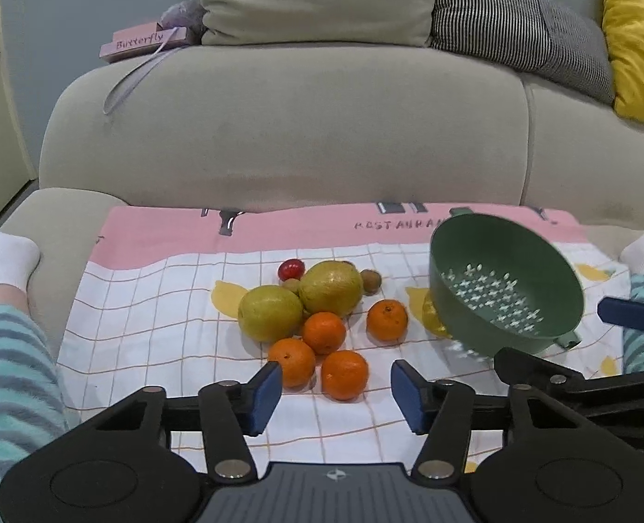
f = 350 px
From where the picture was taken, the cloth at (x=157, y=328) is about 0.369 metres away.
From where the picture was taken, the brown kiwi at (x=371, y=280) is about 0.407 metres away.
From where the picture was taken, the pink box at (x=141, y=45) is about 0.506 metres away.
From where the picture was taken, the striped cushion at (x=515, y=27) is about 0.487 metres away.
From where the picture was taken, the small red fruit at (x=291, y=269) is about 0.414 metres away.
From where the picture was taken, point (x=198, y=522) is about 0.042 metres away.
